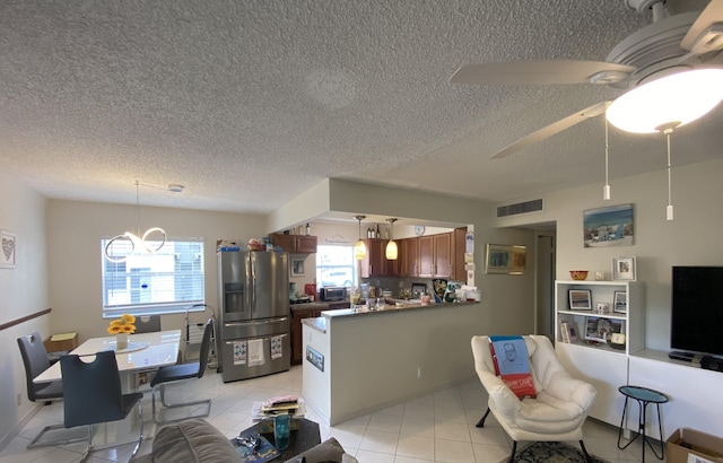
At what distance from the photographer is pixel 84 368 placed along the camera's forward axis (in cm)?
246

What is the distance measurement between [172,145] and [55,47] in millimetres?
1089

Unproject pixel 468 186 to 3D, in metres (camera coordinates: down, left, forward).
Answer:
(-0.54, -1.29, 3.67)

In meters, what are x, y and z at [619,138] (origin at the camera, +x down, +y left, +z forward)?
(-0.68, -1.89, 2.22)

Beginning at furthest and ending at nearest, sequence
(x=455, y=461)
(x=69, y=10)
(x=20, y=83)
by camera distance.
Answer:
1. (x=455, y=461)
2. (x=20, y=83)
3. (x=69, y=10)

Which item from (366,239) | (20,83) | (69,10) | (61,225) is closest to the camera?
(69,10)

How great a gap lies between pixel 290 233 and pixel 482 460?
4391 millimetres

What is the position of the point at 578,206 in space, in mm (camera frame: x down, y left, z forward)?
(-306, -2614, 3645)

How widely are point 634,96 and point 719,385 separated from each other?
2837 mm

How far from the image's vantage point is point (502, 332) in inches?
179

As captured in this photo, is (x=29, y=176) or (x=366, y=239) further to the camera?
(x=366, y=239)

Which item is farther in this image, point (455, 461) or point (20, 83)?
point (455, 461)

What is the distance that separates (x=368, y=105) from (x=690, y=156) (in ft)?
9.67

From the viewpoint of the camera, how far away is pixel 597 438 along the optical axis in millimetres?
2779

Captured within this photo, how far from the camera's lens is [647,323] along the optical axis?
302cm

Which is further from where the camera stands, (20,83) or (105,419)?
(105,419)

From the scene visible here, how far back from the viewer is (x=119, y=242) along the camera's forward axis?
184 inches

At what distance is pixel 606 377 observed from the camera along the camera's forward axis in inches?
115

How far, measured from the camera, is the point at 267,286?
4.65 metres

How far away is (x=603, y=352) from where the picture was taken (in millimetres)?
2949

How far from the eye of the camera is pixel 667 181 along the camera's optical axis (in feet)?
9.66

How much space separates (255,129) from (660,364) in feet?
12.4

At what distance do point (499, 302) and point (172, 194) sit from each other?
4.85m
